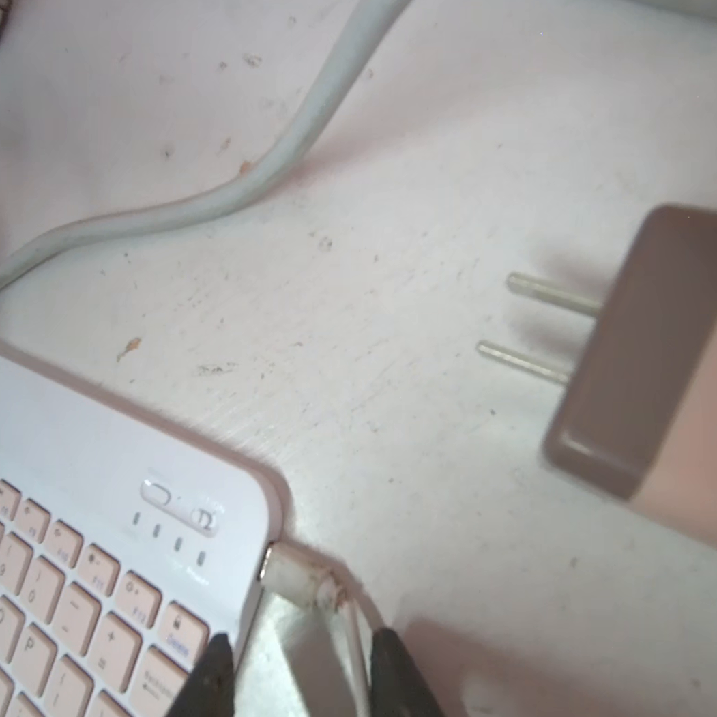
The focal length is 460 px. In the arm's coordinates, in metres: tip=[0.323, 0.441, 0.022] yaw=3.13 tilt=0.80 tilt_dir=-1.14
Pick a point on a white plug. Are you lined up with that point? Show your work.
White plug: pixel (297, 576)
Spot straight below the gripper: (321, 648)
Gap right in the image ≈ -0.004 m
Gap up in the image ≈ 0.014 m
Image right, in the arm's axes = (cos(yaw), sin(yaw)) = (cos(3.13), sin(3.13)) = (-1.000, 0.012)
Image up, in the arm's axes = (-sin(yaw), cos(yaw)) = (-0.012, -1.000)
Move = gap right · image right + gap up · image up = -0.004 · (-1.000, 0.012) + 0.014 · (-0.012, -1.000) = (0.004, -0.014) m
Goal = tip + move = (0.323, 0.441) + (0.004, -0.014) = (0.327, 0.427) m
Distance to move = √(0.004² + (-0.014)²) = 0.015 m
Lined up (within 0.02 m)? 0.015 < 0.02, so yes
